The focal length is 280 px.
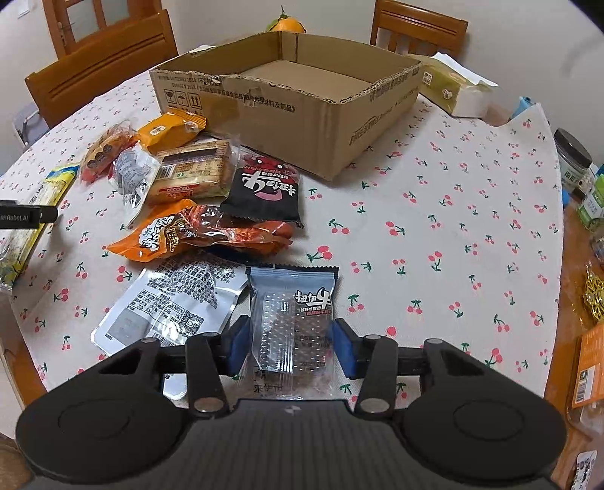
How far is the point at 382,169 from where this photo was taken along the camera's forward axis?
251mm

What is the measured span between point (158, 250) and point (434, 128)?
1.137 ft

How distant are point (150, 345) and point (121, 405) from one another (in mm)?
38

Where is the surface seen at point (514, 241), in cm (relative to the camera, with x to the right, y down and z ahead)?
(21.2, -1.6, 20.6)

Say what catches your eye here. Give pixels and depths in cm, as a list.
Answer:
- grey-blue packet (292, 320): 13.8 cm
- cardboard box (286, 109): 19.6 cm

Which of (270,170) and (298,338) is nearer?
(298,338)

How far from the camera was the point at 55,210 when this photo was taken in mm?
205

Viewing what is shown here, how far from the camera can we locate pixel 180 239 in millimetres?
174

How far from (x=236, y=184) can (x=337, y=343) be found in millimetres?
133

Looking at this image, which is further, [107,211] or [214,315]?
[107,211]

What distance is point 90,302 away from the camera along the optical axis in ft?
0.573

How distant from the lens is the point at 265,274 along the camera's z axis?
0.520ft

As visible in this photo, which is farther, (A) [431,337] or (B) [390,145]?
(B) [390,145]

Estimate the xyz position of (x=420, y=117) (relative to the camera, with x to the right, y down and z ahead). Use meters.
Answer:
(0.175, -0.192, 0.319)

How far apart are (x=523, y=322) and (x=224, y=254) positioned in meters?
0.236

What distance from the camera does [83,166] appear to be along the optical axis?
0.779 feet

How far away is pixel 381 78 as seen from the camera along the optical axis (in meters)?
0.336

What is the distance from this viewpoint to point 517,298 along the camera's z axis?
0.174 metres
